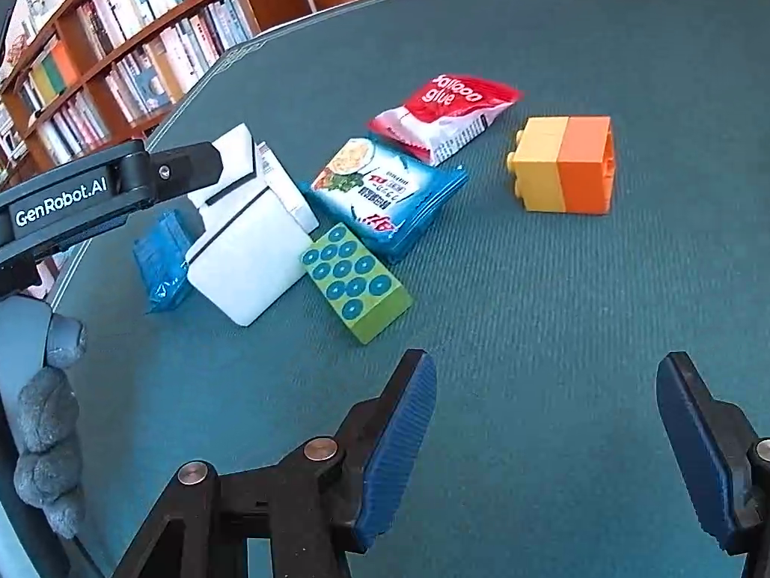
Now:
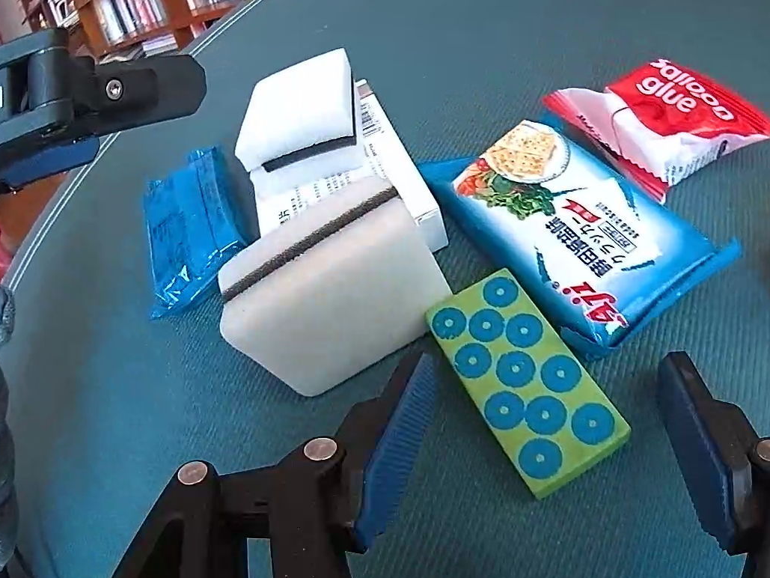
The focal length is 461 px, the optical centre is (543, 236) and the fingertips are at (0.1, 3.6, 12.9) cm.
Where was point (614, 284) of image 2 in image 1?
[390, 210]
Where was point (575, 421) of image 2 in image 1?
[370, 286]
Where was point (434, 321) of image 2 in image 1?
[303, 258]
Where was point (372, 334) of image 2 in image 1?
[273, 274]
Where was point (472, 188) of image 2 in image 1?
[321, 184]
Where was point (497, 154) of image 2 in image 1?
[335, 162]
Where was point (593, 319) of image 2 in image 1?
[377, 230]
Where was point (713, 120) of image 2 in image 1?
[465, 104]
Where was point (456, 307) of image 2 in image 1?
[315, 248]
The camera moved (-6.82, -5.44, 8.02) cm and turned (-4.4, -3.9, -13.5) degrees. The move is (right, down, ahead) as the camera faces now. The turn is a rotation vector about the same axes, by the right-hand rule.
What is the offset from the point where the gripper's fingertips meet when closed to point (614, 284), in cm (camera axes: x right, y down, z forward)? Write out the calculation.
Match in image 1: (390, 210)
Lens distortion: small
Corrected for the turn = (390, 210) rotated by (4.4, 3.9, 13.5) degrees = (437, 144)
Parallax in x = 437 - 614 = -177 px
Pixels from centre = 437 - 543 = -106 px
Depth = (focal length · move right - pixels from centre · move ahead) / parallax = (461 · (-6.82) - (-106) · 8.02) / (-177) = (-3144.02 - (-850.12)) / (-177) = -2293.9 / (-177) = 13.0 cm
Right of the camera = (x - centre x) · depth / focal length = (614 - 543) · 13.0 / 461 = 2.0 cm
Down from the camera = (y - centre y) · depth / focal length = (284 - 236) · 13.0 / 461 = 1.4 cm
From the fingertips = (right, down, depth) - fingertips = (2.0, 1.4, 13.0) - (0.1, 3.6, 12.9) = (1.9, -2.2, 0.1) cm
Between the fingers? no
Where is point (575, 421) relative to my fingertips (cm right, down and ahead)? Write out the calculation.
Match in image 1: (370, 286)
Lens distortion: small
Corrected for the turn = (370, 286) rotated by (4.4, 3.9, 13.5) degrees = (402, 213)
Parallax in y = 213 - 421 = -208 px
Pixels from centre = 213 - 236 = -23 px
Depth = (focal length · move down - pixels from centre · move ahead) / parallax = (461 · (-5.44) - (-23) · 8.02) / (-208) = (-2507.84 - (-184.46)) / (-208) = -2323.38 / (-208) = 11.2 cm
Right of the camera ≈ 0.8 cm
Down from the camera ≈ 4.8 cm
From the fingertips = (right, down, depth) - fingertips = (0.8, 4.8, 11.2) - (0.1, 3.6, 12.9) = (0.7, 1.2, -1.7) cm
Between the fingers? yes
